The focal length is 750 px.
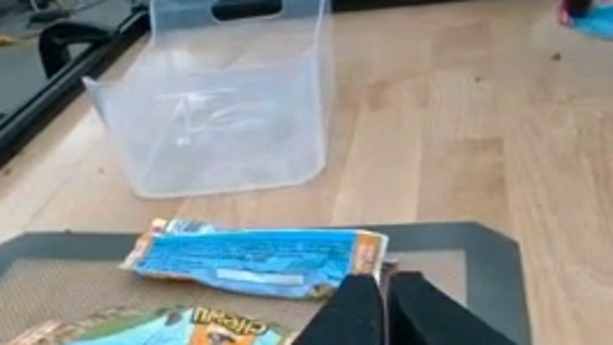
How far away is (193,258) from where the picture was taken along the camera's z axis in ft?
1.265

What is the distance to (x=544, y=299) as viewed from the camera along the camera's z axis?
1.093ft

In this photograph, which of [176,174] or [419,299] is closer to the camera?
[419,299]

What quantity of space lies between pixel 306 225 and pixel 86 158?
0.660 feet

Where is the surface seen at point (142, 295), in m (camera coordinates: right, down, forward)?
(-0.083, 0.062, 0.380)

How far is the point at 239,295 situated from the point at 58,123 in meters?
0.305

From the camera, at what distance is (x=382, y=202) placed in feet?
1.396

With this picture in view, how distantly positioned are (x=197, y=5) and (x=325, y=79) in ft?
0.651

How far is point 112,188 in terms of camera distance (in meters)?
0.492

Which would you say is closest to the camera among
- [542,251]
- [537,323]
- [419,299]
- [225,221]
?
[419,299]

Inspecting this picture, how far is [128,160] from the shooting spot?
1.527ft

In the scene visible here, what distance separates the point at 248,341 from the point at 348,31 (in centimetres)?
42.0

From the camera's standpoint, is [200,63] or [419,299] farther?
[200,63]

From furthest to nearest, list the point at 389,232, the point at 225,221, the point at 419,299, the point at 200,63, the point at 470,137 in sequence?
the point at 200,63, the point at 470,137, the point at 225,221, the point at 389,232, the point at 419,299

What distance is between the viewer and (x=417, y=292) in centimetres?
9.8

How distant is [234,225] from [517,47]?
29.0 cm

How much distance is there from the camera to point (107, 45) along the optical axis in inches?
27.07

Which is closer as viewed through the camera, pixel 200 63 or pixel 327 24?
pixel 327 24

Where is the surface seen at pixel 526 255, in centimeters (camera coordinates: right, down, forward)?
(10.6, 4.0, 36.3)

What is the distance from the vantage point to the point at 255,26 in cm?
63.1

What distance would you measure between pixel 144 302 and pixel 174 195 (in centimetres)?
10.9

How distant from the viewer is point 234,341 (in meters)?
0.318

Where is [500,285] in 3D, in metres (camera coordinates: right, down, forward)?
(0.090, 0.052, 0.347)
